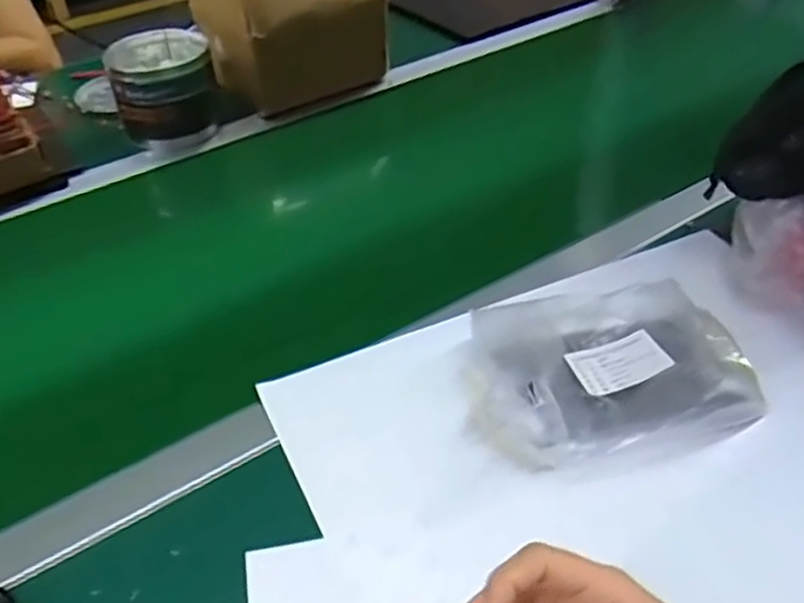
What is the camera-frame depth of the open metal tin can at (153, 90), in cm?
92.7
